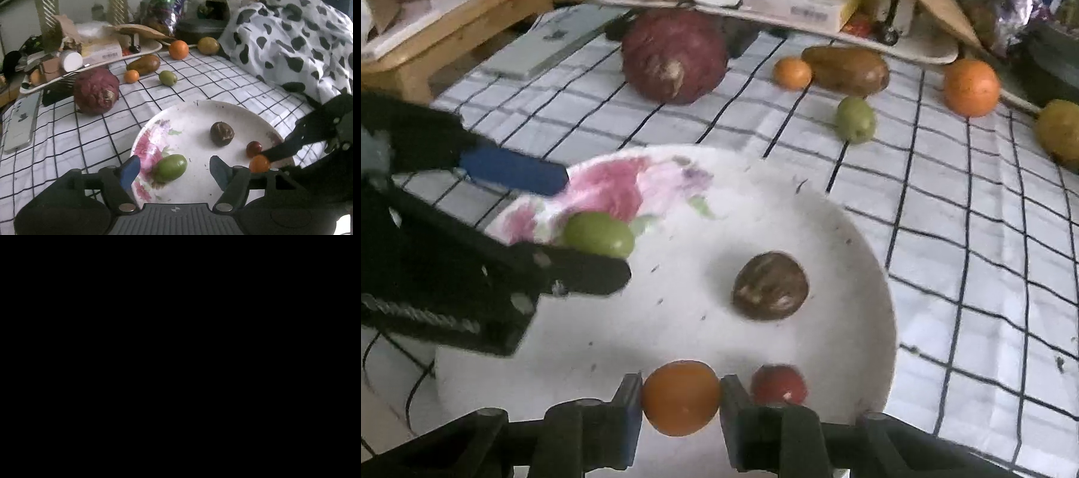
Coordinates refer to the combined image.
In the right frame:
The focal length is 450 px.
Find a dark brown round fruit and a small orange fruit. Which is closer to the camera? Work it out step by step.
Dark brown round fruit: pixel (769, 286), depth ≈ 19.4 cm
Small orange fruit: pixel (681, 398), depth ≈ 13.0 cm
Comparison: 13.0 < 19.4
Closer to the camera: small orange fruit
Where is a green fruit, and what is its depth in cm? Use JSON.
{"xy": [598, 234], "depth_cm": 21.6}
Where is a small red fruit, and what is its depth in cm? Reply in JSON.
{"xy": [780, 385], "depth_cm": 16.8}
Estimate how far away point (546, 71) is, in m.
0.379
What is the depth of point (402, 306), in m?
0.109
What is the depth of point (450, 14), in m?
0.632
